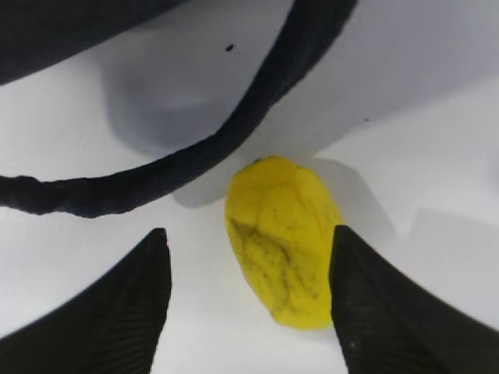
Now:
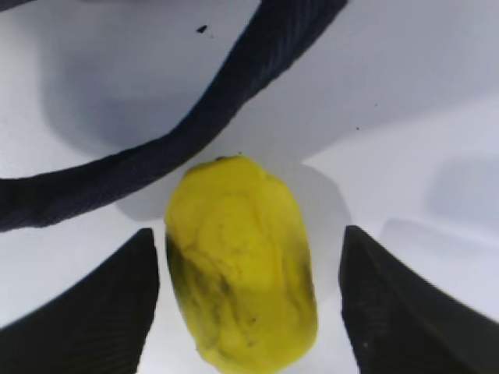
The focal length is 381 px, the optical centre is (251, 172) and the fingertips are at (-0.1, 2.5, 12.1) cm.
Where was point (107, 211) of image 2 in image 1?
[165, 201]
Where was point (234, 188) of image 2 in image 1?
[277, 180]
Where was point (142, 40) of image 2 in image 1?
[182, 60]
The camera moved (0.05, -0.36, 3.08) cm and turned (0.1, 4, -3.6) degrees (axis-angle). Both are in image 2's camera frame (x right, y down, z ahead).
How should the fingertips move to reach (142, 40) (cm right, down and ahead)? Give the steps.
Same point in image 1: (182, 60)
Lens distortion: small, but the point shifts too little to triangulate reliably
Estimated depth ~ 15.2 cm
Right of the camera = (x - centre x) * depth / focal length = (142 - 251) * 15.2 / 381 = -4.3 cm
Down from the camera = (y - centre y) * depth / focal length = (40 - 172) * 15.2 / 381 = -5.3 cm
From the fingertips = (right, down, depth) - fingertips = (-4.3, -5.3, 15.2) - (-0.1, 2.5, 12.1) = (-4.2, -7.8, 3.1) cm
Would the fingertips close on that exact spot? no
